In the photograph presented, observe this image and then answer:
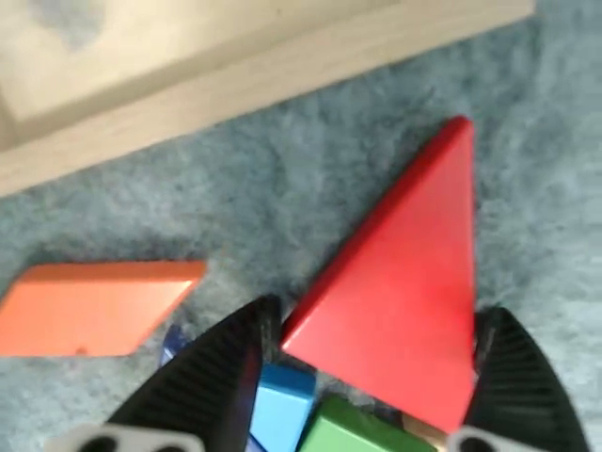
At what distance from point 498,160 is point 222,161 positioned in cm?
6.3

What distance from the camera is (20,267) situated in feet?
0.380

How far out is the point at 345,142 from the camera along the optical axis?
9.6 centimetres

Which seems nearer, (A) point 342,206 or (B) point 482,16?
(B) point 482,16

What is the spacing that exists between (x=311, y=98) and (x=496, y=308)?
70mm

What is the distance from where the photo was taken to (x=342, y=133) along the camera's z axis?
9.5cm

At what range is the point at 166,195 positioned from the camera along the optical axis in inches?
4.10

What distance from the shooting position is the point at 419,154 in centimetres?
9.6

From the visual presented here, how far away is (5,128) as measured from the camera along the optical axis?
92 millimetres

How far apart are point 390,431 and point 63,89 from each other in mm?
120

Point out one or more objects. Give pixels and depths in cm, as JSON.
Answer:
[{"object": "red triangle", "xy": [404, 273], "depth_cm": 9.8}, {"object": "orange parallelogram", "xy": [95, 307], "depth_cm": 10.9}]

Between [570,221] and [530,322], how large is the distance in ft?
0.098

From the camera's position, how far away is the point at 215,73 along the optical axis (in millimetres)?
84

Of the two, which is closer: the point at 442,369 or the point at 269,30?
the point at 269,30

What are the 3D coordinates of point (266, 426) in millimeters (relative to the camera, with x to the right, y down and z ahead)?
(-13, 57, 123)

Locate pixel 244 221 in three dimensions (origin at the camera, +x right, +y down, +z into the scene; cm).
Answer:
(-1.7, -0.1, 10.6)

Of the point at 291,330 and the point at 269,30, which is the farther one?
the point at 291,330

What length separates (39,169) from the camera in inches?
3.69
